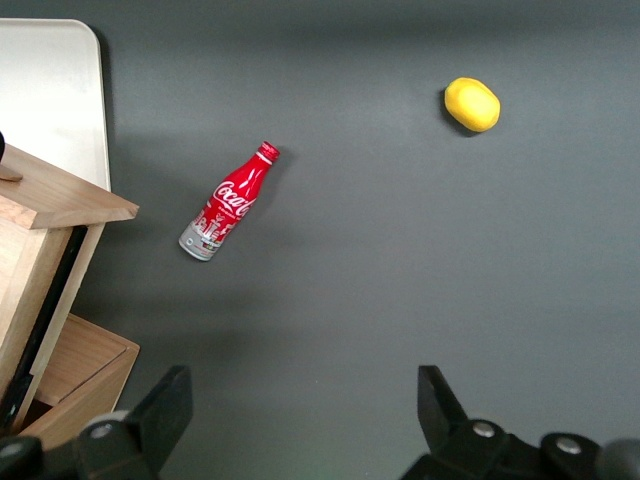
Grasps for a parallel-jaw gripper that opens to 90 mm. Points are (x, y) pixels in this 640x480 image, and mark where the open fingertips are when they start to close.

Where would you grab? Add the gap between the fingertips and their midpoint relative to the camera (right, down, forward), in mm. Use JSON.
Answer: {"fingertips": [[453, 135], [485, 78]], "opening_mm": 88, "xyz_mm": [206, -190, 544]}

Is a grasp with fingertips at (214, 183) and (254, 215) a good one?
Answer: Yes

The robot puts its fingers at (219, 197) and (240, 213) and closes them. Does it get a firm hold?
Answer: No

